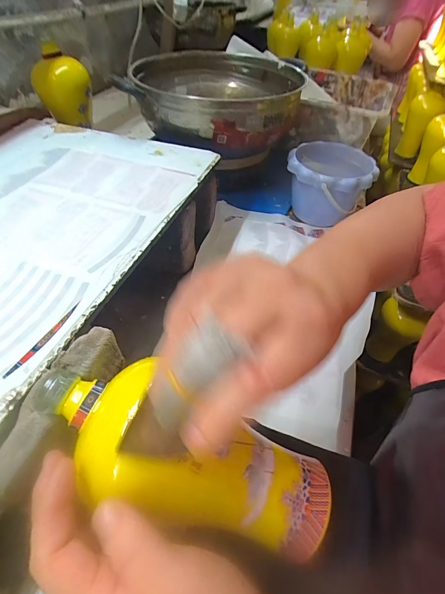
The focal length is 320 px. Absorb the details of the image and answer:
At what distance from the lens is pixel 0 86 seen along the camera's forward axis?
2.467 ft

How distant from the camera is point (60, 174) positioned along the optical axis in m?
0.457

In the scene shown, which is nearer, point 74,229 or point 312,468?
point 312,468

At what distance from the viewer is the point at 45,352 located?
0.869ft

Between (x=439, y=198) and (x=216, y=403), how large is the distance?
275mm

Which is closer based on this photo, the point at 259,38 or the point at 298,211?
the point at 298,211

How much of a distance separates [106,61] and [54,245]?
107.1cm

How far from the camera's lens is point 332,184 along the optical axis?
0.520 m

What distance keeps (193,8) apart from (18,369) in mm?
1089

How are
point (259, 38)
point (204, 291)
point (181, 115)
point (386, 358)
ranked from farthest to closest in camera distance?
1. point (259, 38)
2. point (386, 358)
3. point (181, 115)
4. point (204, 291)

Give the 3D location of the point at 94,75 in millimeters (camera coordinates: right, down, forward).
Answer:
(-407, -705, 1005)

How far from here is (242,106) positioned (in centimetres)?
48.7

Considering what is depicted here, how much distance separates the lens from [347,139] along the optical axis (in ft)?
2.484

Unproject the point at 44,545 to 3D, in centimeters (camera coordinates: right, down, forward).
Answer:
(-8.3, 11.6, 14.8)

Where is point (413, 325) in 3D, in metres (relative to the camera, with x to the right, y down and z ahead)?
(0.400, 0.061, 0.662)

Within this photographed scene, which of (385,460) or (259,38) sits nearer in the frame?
(385,460)

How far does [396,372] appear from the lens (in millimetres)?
768

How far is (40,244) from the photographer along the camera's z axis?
1.160 ft

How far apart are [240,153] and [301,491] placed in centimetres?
54.2

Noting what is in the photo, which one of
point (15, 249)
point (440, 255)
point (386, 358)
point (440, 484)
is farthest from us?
point (386, 358)

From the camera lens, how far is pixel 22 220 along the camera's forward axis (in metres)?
0.385

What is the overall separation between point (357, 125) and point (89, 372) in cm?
77.4

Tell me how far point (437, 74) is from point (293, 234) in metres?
0.784
